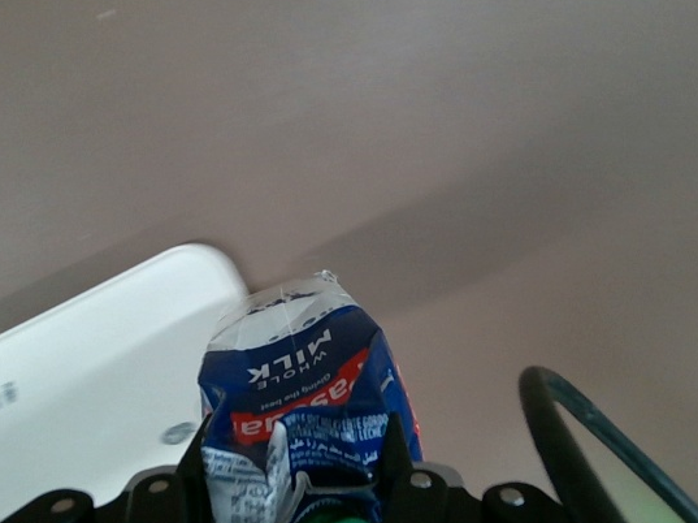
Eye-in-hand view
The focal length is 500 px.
Estimate depth: the surface at <100, 303>. -> 36.7 cm.
the camera and the surface at <226, 50> more than 14 cm apart? -> Yes.
How far off is the surface at <263, 117> from the surface at <64, 69>? -> 13.9 cm.
